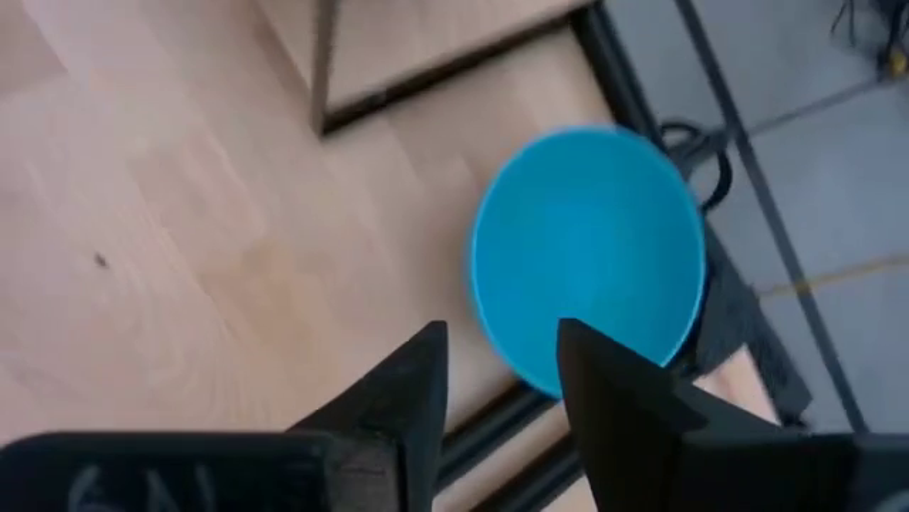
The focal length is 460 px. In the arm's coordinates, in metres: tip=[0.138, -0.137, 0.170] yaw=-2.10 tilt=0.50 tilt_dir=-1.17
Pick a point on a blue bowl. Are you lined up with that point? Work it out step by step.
Blue bowl: at (590, 248)
Where the gripper would land: (382, 299)
Gap right in the image ≈ 0.127 m
Gap up in the image ≈ 0.032 m
Image right, in the arm's axes = (cos(yaw), sin(yaw)) = (cos(-2.10), sin(-2.10)) = (-0.505, -0.863)
Image up, in the arm's axes = (-sin(yaw), cos(yaw)) = (0.863, -0.505)
Move = gap right × image right + gap up × image up = 0.127 × (-0.505, -0.863) + 0.032 × (0.863, -0.505) = (-0.037, -0.126) m
Goal = tip + move = (0.138, -0.137) + (-0.037, -0.126) = (0.101, -0.263) m
Length of the move = √((-0.037)² + (-0.126)²) = 0.131 m
Lined up (within 0.02 m)? 0.131 ≥ 0.02, so no
